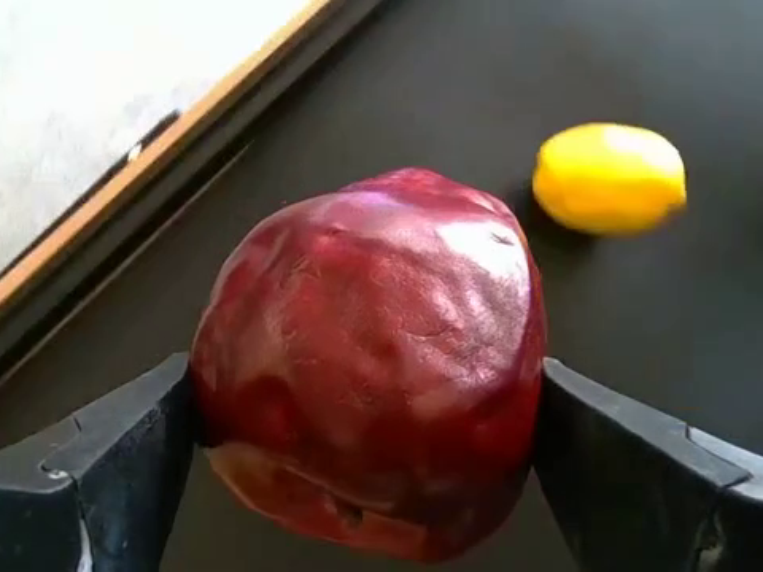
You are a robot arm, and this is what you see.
Operator: Would the dark red apple need a longer hook than the lemon to pull it in to the camera?
Robot: no
Operator: Which border of the image, right or left, is nearer to the lemon?
Robot: right
Operator: Suppose the photo fades out column by column, beginning on the left. Is the lemon gone before the middle of the picture?
Robot: no
Operator: Switching sharp focus from the lemon to the dark red apple, should the focus distance move farther or nearer?
Robot: nearer
Operator: A horizontal line sweeps up the photo from the bottom edge. Which of the dark red apple or the lemon does it touch first?
Robot: the dark red apple
